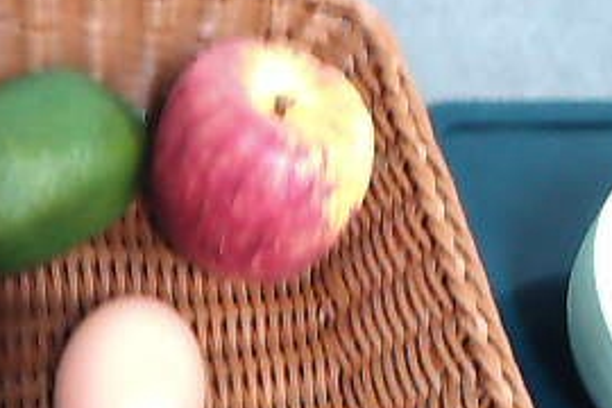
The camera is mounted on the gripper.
the way the egg has to move sideways to be horizontally centred in the shot: right.
Left/right direction to push the red apple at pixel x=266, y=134 to the egg: left.
With the egg as the reference, the green fruit at pixel x=26, y=168 lies to the left in the picture.
The vertical direction in the picture that takes the red apple to the egg is down.
Considering only the image's vertical axis, the way the green fruit at pixel x=26, y=168 lies from the egg is up.
